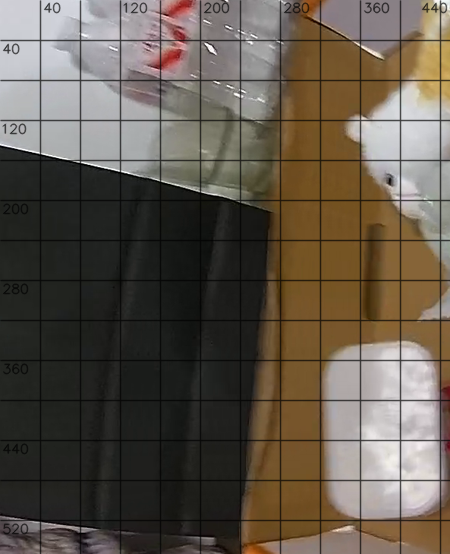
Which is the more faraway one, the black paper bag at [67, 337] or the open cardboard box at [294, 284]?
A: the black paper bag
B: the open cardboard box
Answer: A
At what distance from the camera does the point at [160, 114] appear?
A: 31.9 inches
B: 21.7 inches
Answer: B
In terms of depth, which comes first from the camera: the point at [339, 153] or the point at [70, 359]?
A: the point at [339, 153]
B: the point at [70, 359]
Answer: A
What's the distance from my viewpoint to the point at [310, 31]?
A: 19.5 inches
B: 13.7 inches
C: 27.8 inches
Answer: B
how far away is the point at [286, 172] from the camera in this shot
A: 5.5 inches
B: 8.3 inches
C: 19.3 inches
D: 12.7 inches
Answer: D
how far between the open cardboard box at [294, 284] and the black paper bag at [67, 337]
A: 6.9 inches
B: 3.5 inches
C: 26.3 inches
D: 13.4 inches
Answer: A
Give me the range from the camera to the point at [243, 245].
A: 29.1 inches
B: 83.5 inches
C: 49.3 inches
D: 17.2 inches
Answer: D
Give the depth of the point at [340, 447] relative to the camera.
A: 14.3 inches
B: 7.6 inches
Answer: B
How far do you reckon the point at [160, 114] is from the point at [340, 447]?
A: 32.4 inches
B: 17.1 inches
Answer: B
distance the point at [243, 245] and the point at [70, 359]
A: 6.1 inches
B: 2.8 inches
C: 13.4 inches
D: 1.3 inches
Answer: A
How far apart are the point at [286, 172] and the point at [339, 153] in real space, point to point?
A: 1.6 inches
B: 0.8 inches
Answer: A
